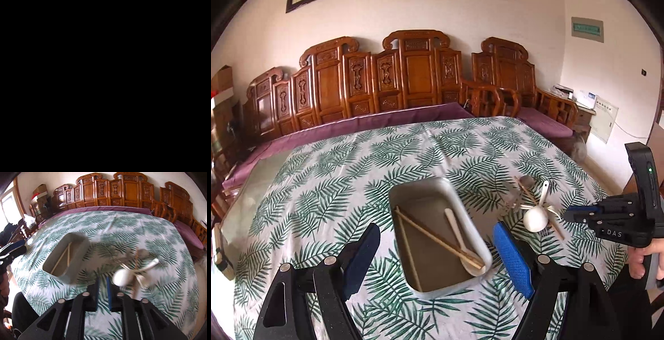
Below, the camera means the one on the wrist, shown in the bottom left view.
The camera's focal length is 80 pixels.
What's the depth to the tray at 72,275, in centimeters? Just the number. 24.0
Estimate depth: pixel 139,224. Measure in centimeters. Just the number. 41.2
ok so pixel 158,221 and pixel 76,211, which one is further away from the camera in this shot pixel 76,211
